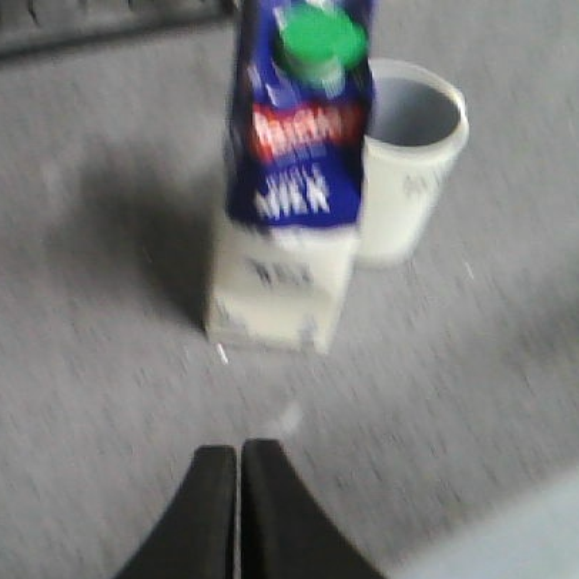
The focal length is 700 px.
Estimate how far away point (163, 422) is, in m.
0.392
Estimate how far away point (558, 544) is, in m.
0.370
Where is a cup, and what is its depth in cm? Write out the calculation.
Pixel: (417, 136)
Edges: (408, 256), (421, 68)
Span in the image = sqrt((421 - 408)**2 + (256 - 68)**2) = 188 px
Physical span ~ 11.9 cm
Depth = focal length * physical span / span in the image = 700 * 11.9 / 188 = 44.3 cm
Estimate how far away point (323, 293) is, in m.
0.384
